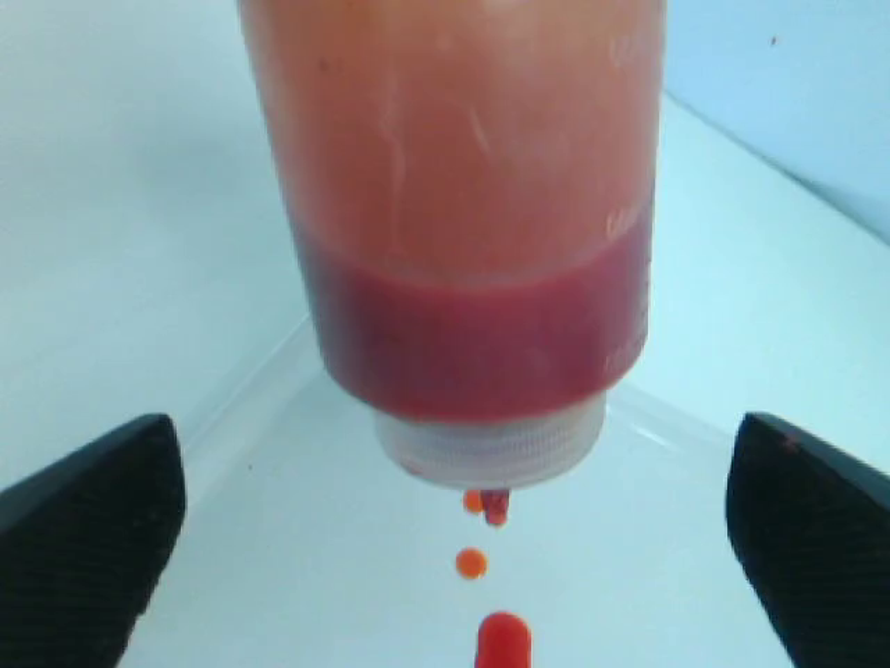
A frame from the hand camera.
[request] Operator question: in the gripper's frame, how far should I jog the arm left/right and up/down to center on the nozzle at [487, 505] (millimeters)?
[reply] 16 mm right, then 86 mm down
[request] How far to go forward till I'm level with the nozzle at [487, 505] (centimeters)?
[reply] 11.4 cm
